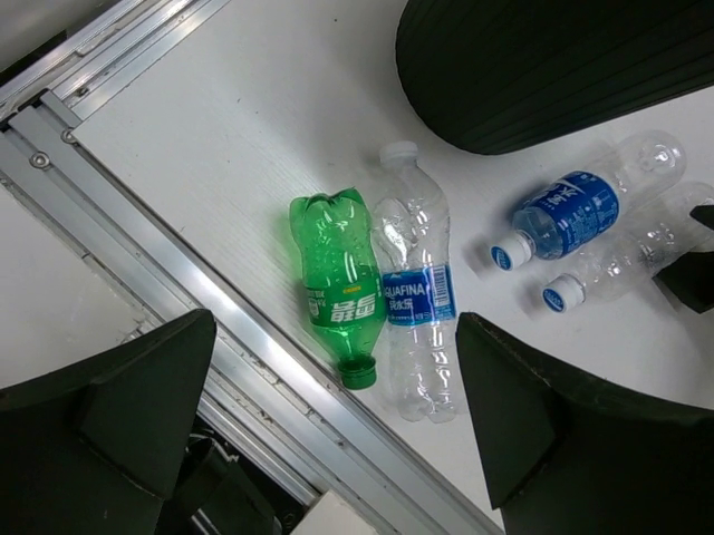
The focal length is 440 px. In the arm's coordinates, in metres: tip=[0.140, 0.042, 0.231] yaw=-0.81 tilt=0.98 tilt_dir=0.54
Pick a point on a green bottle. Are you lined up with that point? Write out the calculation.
Green bottle: at (338, 284)
Spot straight below the gripper: (259, 307)
Error right in the picture ≈ 0.050 m
Error up in the picture ≈ 0.018 m
Picture right, in the arm's axes = (cos(yaw), sin(yaw)) = (cos(-0.81), sin(-0.81)) = (0.689, -0.724)
Picture up, in the arm's axes = (-sin(yaw), cos(yaw)) = (0.724, 0.689)
Move = error right × picture right + error up × picture up = 0.050 × (0.689, -0.724) + 0.018 × (0.724, 0.689) = (0.047, -0.024) m
New position = tip + move = (0.140, 0.042) + (0.047, -0.024) = (0.187, 0.018) m
Length of the move = √(0.047² + (-0.024)²) = 0.053 m
Lined up (within 0.02 m)? 0.053 ≥ 0.02, so no
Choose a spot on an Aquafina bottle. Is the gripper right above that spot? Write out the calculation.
Aquafina bottle: at (415, 307)
Spot straight below the gripper: (259, 307)
Error right in the picture ≈ 0.112 m
Error up in the picture ≈ 0.002 m
Picture right, in the arm's axes = (cos(yaw), sin(yaw)) = (cos(-0.81), sin(-0.81)) = (0.689, -0.724)
Picture up, in the arm's axes = (-sin(yaw), cos(yaw)) = (0.724, 0.689)
Move = error right × picture right + error up × picture up = 0.112 × (0.689, -0.724) + 0.002 × (0.724, 0.689) = (0.079, -0.080) m
New position = tip + move = (0.140, 0.042) + (0.079, -0.080) = (0.219, -0.038) m
Length of the move = √(0.079² + (-0.080)²) = 0.112 m
Lined up (within 0.02 m)? 0.112 ≥ 0.02, so no
